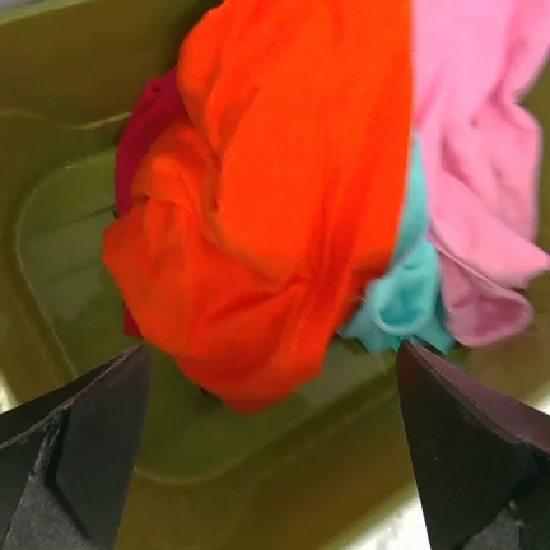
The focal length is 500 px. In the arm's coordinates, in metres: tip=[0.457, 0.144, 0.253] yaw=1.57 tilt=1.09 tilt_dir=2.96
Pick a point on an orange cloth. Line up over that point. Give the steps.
Orange cloth: pixel (248, 246)
Where the gripper would land: (182, 373)
Gap right in the picture: about 0.024 m
Gap up in the picture: about 0.066 m
Picture right, in the arm's axes = (cos(yaw), sin(yaw)) = (cos(1.57), sin(1.57)) = (0.001, 1.000)
Picture up, in the arm's axes = (-sin(yaw), cos(yaw)) = (-1.000, 0.001)
Move = gap right * picture right + gap up * picture up = 0.024 * (0.001, 1.000) + 0.066 * (-1.000, 0.001) = (-0.066, 0.024) m
Goal = tip + move = (0.457, 0.144) + (-0.066, 0.024) = (0.391, 0.168) m
Length of the move = sqrt((-0.066)^2 + 0.024^2) = 0.070 m
Lined up to begin with (within 0.02 m)? 0.070 >= 0.02, so no
